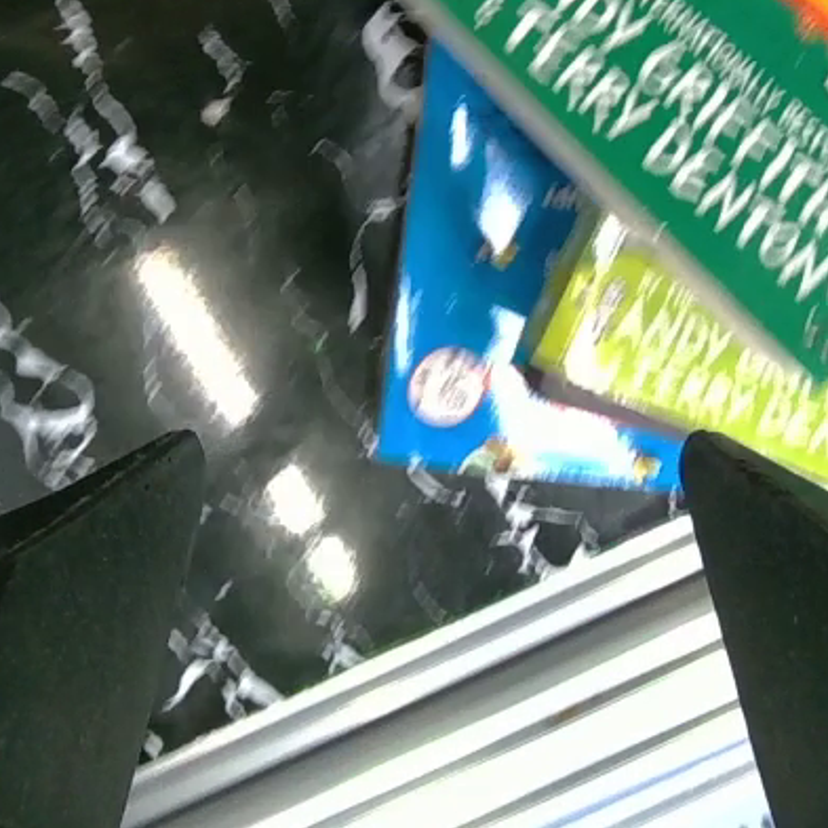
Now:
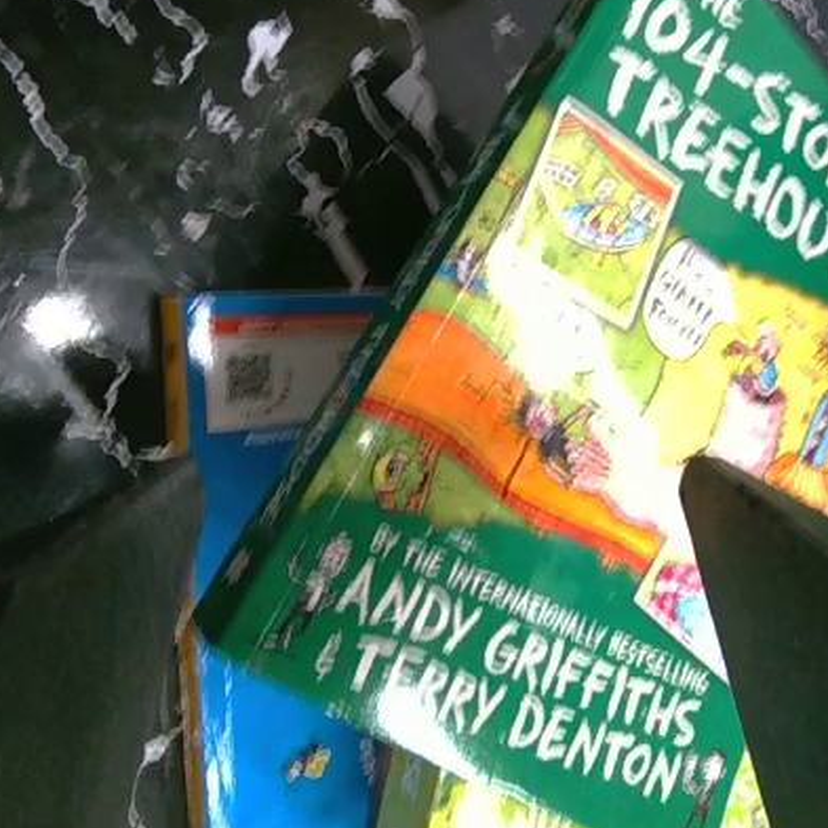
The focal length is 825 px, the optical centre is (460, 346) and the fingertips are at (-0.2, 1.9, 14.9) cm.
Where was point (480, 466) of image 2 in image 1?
out of view
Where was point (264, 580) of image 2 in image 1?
out of view
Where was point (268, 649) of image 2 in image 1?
out of view
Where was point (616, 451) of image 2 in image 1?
out of view
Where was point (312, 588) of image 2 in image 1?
out of view
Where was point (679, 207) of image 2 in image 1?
out of view
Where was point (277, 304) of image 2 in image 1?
out of view
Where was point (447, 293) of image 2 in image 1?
out of view
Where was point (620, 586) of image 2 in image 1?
[811, 57]
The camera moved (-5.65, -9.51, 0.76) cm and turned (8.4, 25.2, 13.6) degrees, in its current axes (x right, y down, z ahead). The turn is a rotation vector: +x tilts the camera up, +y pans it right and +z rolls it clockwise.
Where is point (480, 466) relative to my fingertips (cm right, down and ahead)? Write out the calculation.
Same point in image 1: out of view, so can't triangulate
Estimated depth ≈ 17.1 cm
Right of the camera = (x - centre x) * depth / focal length = (480 - 460) * 17.1 / 825 = 0.4 cm
Down from the camera = (y - centre y) * depth / focal length = (466 - 346) * 17.1 / 825 = 2.5 cm
Offset = (right, down, depth) - fingertips = (0.4, 2.5, 17.1) - (-0.2, 1.9, 14.9) = (0.6, 0.6, 2.2) cm
Between the fingers? no
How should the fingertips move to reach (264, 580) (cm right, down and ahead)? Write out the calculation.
Same point in image 1: out of view, so can't triangulate
Estimated depth ≈ 15.0 cm
Right of the camera = (x - centre x) * depth / focal length = (264 - 460) * 15.0 / 825 = -3.6 cm
Down from the camera = (y - centre y) * depth / focal length = (580 - 346) * 15.0 / 825 = 4.3 cm
Offset = (right, down, depth) - fingertips = (-3.6, 4.3, 15.0) - (-0.2, 1.9, 14.9) = (-3.4, 2.4, 0.1) cm
Between the fingers? maybe
